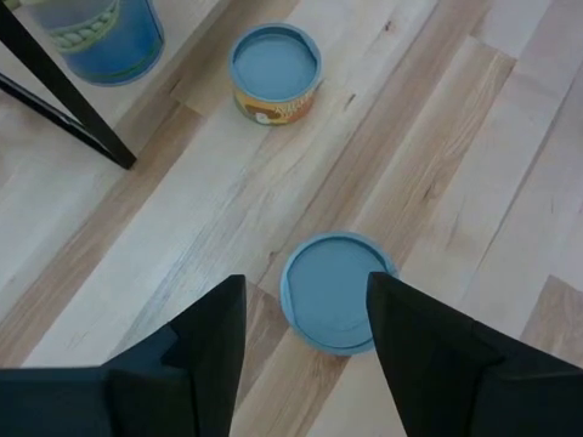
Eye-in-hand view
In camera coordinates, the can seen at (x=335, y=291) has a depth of 8.5 in.
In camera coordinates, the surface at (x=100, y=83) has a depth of 9.6 in.
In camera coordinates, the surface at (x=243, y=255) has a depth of 10.7 in.
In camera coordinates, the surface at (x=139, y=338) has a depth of 9.9 in.
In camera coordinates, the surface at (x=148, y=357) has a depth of 2.4 in.
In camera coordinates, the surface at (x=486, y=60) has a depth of 12.8 in.
